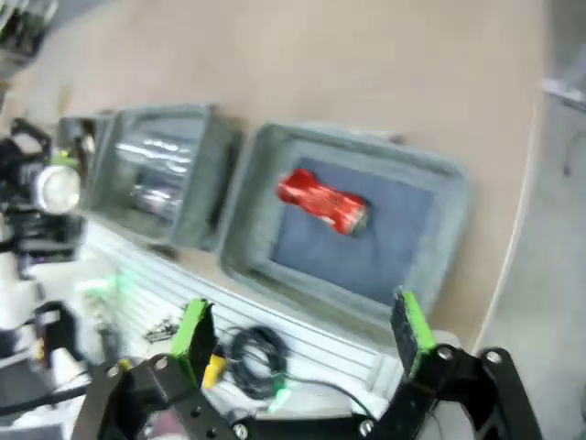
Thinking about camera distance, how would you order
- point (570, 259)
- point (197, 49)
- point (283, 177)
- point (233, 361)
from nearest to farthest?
point (283, 177) → point (197, 49) → point (233, 361) → point (570, 259)

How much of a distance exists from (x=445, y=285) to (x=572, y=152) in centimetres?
107.0

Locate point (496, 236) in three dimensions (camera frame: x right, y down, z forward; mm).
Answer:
(254, 13, 364)

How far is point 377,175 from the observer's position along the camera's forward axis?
1.400 ft

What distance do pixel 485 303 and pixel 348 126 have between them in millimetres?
305

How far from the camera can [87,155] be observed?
0.736 metres

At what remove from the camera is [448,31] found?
38.3 cm

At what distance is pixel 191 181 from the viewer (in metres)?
0.454

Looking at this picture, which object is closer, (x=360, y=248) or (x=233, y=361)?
(x=360, y=248)

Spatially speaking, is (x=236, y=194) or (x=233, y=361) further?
(x=233, y=361)

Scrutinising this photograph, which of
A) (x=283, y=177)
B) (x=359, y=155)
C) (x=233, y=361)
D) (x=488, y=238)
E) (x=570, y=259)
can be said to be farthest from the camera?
(x=570, y=259)

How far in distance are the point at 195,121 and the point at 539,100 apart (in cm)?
55.0

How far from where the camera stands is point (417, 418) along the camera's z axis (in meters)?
0.072

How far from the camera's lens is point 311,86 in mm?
479

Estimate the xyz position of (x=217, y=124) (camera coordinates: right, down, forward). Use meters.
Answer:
(-0.114, -0.153, 0.476)

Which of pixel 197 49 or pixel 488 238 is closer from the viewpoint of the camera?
pixel 488 238

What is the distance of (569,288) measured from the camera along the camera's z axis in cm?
93.1

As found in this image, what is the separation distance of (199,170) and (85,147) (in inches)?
20.21

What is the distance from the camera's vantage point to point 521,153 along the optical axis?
13.68 inches

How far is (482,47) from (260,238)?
17.01 inches

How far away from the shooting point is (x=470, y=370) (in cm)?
9.3

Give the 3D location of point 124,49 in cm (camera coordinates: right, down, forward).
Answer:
(-45.2, -47.0, 72.2)

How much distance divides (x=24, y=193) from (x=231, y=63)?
1.350 ft
